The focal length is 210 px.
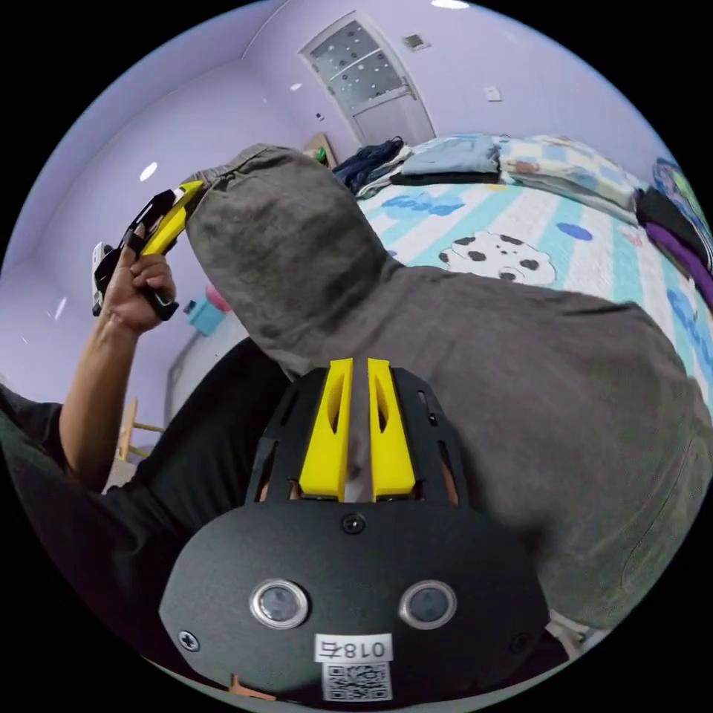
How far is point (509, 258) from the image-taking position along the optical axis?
23.2 centimetres

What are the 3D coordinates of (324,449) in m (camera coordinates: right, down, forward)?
(-0.012, 0.030, 0.070)

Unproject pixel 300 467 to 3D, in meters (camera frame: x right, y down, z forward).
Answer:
(-0.020, 0.034, 0.063)

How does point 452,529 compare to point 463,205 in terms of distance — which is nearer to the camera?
point 452,529

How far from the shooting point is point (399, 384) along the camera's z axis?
0.099m

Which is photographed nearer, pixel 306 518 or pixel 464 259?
pixel 306 518

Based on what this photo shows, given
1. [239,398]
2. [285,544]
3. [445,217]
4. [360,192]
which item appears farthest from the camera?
[360,192]

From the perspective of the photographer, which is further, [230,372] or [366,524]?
[230,372]

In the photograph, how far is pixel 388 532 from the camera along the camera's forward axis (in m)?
0.043

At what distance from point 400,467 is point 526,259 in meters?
0.327

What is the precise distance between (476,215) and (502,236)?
92mm

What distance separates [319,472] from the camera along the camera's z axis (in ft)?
0.205

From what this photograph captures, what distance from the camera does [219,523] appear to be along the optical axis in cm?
4.0

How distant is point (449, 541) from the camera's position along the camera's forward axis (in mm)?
40

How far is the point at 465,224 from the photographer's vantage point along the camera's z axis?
305 millimetres

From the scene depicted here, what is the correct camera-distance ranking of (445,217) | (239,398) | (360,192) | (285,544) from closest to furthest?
(285,544) → (239,398) → (445,217) → (360,192)

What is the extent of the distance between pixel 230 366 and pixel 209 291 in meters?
2.524

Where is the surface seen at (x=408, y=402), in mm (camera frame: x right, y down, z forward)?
(21, 16, 89)

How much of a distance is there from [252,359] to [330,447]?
11.01 inches

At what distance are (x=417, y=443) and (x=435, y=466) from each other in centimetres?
1.1

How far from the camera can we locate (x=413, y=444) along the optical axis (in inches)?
2.82

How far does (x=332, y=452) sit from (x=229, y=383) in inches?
10.67

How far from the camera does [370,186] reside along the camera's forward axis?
0.520 m
